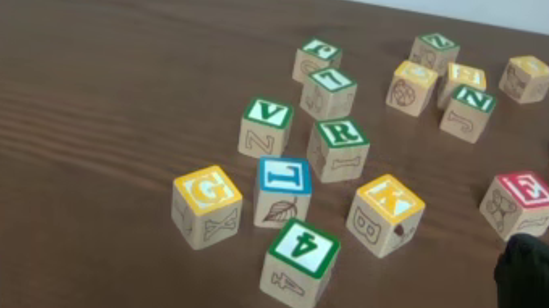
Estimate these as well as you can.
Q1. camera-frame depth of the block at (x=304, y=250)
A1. Roughly 26.9 centimetres.

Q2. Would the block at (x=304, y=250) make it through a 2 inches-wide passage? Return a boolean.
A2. true

